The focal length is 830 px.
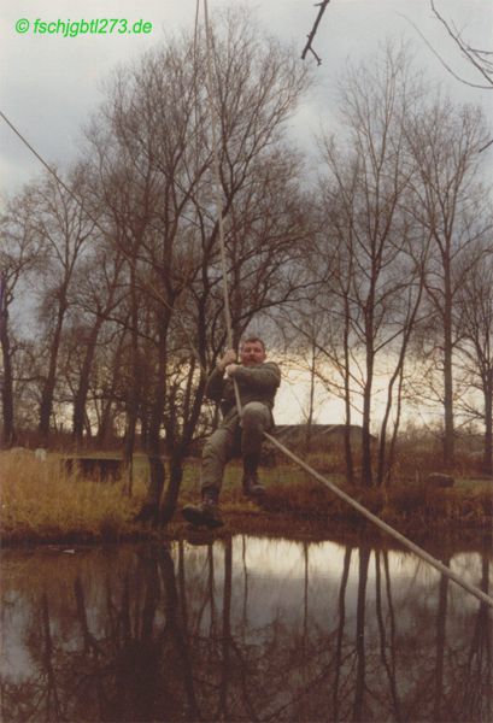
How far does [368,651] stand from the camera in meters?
24.0

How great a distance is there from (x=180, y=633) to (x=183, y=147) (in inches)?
564

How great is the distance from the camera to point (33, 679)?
19641mm

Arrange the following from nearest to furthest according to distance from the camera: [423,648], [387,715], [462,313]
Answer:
[387,715] < [423,648] < [462,313]

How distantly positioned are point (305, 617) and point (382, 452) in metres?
5.66

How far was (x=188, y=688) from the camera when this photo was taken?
20875mm

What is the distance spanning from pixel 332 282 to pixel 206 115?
21.3 feet

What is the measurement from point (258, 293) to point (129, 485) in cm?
646

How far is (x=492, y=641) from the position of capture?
26281mm

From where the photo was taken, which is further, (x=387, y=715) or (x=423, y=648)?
(x=423, y=648)

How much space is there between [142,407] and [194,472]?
380cm

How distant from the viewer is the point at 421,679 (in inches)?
853

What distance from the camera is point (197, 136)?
21.3 m

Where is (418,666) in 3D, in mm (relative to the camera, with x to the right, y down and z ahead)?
(4739, 8401, 22875)

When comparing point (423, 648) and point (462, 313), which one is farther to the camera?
point (462, 313)

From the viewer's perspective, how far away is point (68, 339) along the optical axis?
122 feet

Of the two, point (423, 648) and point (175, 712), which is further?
point (423, 648)

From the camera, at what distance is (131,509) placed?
74.8 ft

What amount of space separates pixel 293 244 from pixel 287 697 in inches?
449

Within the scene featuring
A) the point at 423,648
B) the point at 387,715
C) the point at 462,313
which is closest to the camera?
the point at 387,715

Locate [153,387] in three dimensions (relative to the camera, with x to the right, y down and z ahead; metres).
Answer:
(-3.11, 0.87, 27.91)

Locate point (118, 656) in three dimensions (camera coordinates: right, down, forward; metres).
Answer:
(-3.46, 7.99, 22.56)

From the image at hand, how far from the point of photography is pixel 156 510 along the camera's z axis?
73.8 ft
